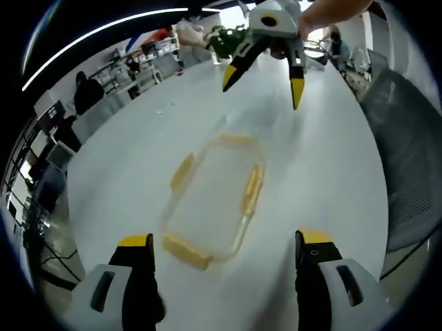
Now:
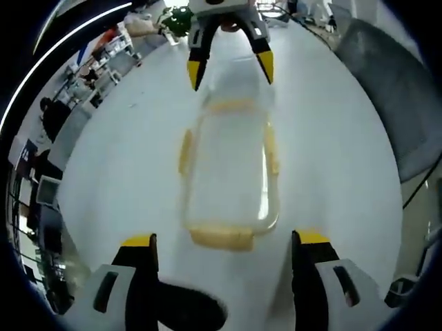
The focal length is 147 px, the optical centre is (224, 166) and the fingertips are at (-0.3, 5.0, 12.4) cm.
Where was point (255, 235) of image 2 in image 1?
[213, 260]
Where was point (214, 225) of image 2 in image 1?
[184, 241]
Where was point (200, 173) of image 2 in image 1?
[188, 196]
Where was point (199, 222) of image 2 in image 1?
[174, 234]
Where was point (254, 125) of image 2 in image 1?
[248, 165]
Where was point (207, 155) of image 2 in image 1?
[199, 180]
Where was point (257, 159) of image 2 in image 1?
[237, 197]
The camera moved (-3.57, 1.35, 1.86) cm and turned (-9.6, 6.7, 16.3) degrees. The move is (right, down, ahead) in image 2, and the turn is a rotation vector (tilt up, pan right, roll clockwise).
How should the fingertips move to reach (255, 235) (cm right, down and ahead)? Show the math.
Match in image 1: (213, 260)
Lens distortion: large, but it mostly cancels out here
Without the rotation = (213, 260) rotated by (9.6, -6.7, -16.3) degrees = (219, 231)
Shift in x = 219 - 255 = -36 px
Pixels from centre = 219 - 224 = -5 px
Depth = (focal length × move right - pixels from centre × move ahead) / shift = (147 × (-3.57) - (-5) × 1.86) / (-36) = (-524.79 - (-9.3)) / (-36) = -515.49 / (-36) = 14.3 cm
Right of the camera ≈ 3.3 cm
Down from the camera ≈ 7.4 cm
Offset = (right, down, depth) - fingertips = (3.3, 7.4, 14.3) - (-0.3, 5.0, 12.4) = (3.6, 2.4, 1.9) cm
Between the fingers? no
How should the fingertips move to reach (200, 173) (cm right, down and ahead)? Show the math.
Match in image 1: (188, 196)
Lens distortion: small
Without the rotation = (188, 196) rotated by (9.6, -6.7, -16.3) degrees = (177, 183)
Shift in x = 177 - 200 = -23 px
Pixels from centre = 177 - 224 = -47 px
Depth = (focal length × move right - pixels from centre × move ahead) / shift = (147 × (-3.57) - (-47) × 1.86) / (-23) = (-524.79 - (-87.42)) / (-23) = -437.37 / (-23) = 19.0 cm
Right of the camera = (x - centre x) × depth / focal length = (200 - 224) × 19.0 / 147 = -3.1 cm
Down from the camera = (y - centre y) × depth / focal length = (173 - 166) × 19.0 / 147 = 0.9 cm
Offset = (right, down, depth) - fingertips = (-3.1, 0.9, 19.0) - (-0.3, 5.0, 12.4) = (-2.8, -4.1, 6.6) cm
Between the fingers? no
